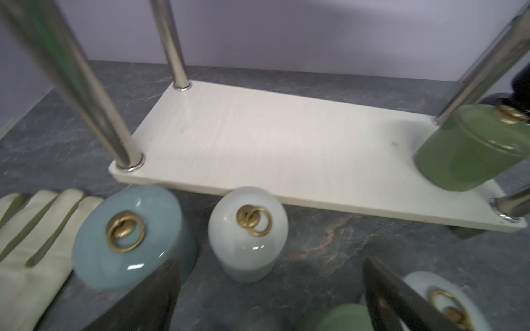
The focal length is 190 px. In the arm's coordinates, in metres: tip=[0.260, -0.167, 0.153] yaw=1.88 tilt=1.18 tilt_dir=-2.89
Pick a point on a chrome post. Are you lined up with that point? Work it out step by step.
Chrome post: at (100, 116)
Where the gripper would land if lowered vertically: (251, 302)
Error right in the image ≈ -0.146 m
Error up in the image ≈ 0.114 m
Image right, in the arm's axes = (cos(yaw), sin(yaw)) = (cos(1.88), sin(1.88)) = (-0.304, 0.953)
Image up, in the arm's axes = (-sin(yaw), cos(yaw)) = (-0.953, -0.304)
Move = error right × image right + error up × image up = -0.146 × (-0.304, 0.953) + 0.114 × (-0.953, -0.304) = (-0.064, -0.174) m
New position = tip + move = (0.260, -0.167) + (-0.064, -0.174) = (0.196, -0.341) m
Length of the move = √((-0.064)² + (-0.174)²) = 0.185 m
Lined up (within 0.02 m)? 0.185 ≥ 0.02, so no
